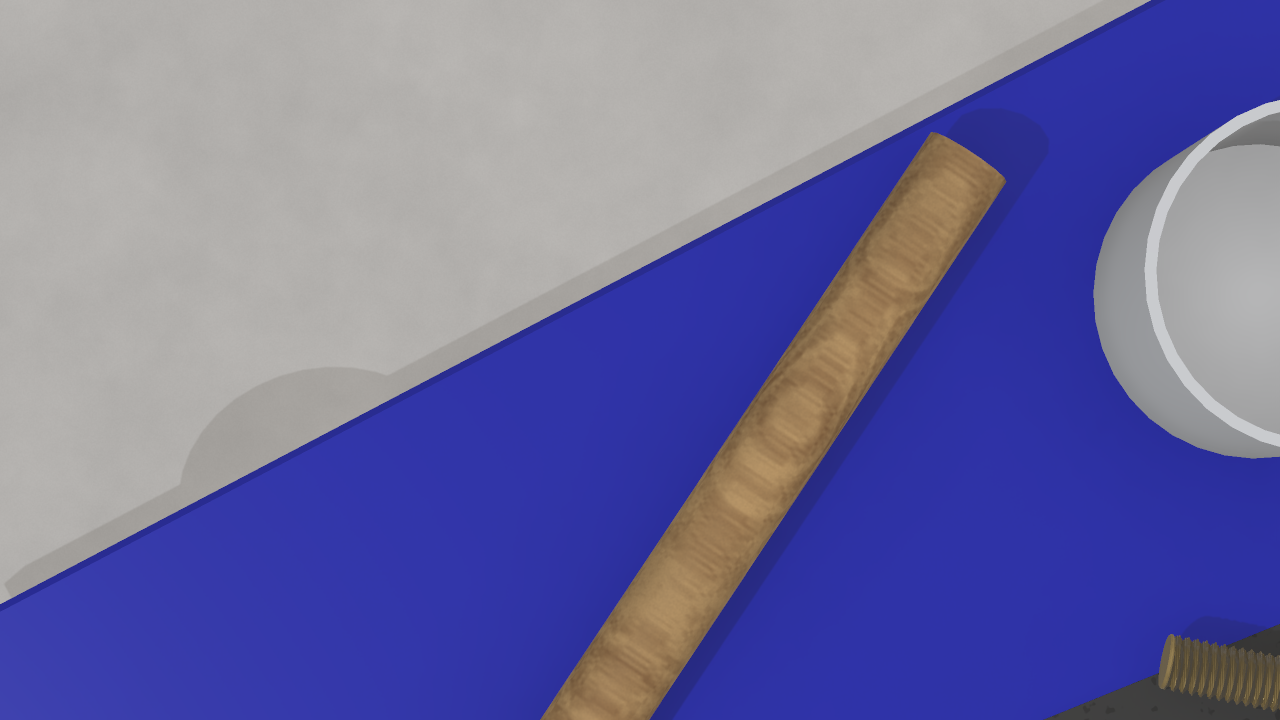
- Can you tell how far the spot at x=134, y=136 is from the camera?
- The spot at x=134, y=136 lies at roughly 66.6 inches from the camera.
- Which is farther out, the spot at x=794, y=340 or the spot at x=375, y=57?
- In this photo, of the spot at x=794, y=340 and the spot at x=375, y=57, the more distant one is the spot at x=375, y=57.
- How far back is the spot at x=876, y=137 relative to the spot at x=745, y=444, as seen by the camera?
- Depth-wise, the spot at x=876, y=137 exceeds the spot at x=745, y=444 by 26.1 inches.
